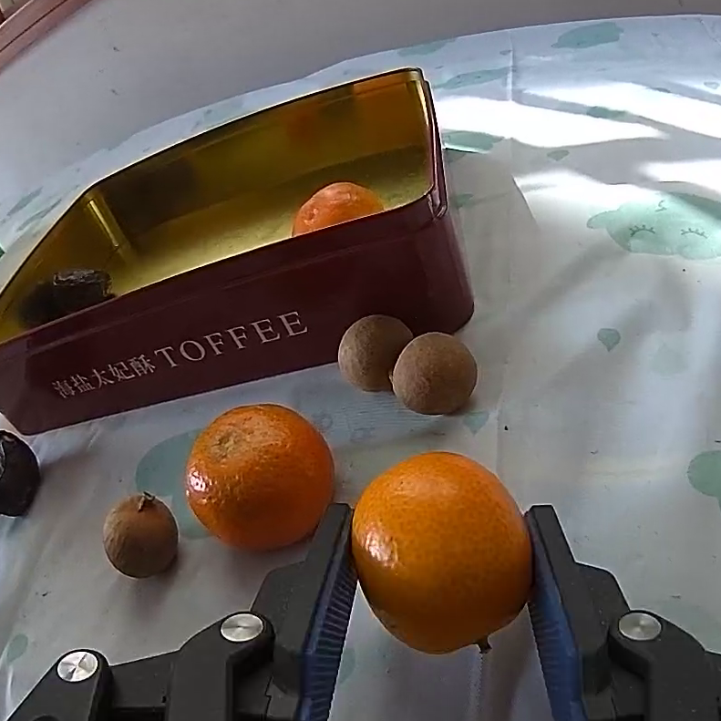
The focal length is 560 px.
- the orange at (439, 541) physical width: 3 centimeters
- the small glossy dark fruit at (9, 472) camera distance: 18 centimeters
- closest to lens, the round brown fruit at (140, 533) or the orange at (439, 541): the orange
